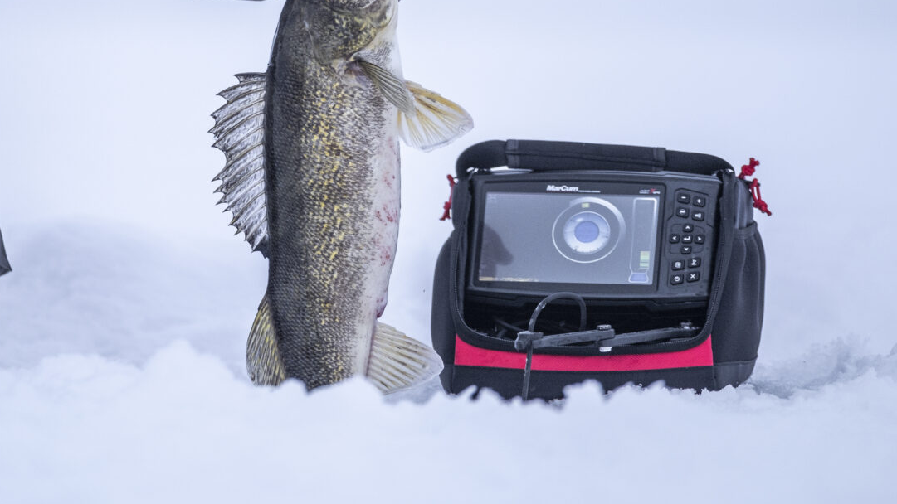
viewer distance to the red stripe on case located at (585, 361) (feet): 5
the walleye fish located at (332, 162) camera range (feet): 4
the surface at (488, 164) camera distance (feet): 5
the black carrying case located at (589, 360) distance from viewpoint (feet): 5
